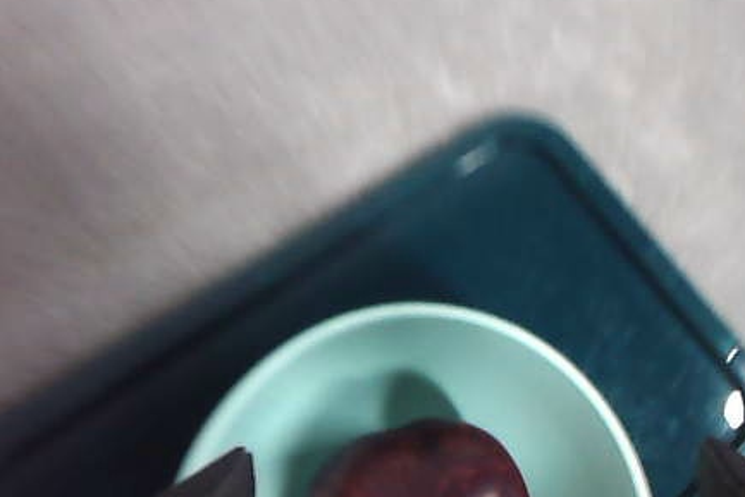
Lateral offset, tool tip to the pale green bowl at x=604, y=451?

right 1.4 inches

Project the fingertip-to-pale green bowl at x=604, y=451 vector onto the approach axis: how long is it?

3.3 inches

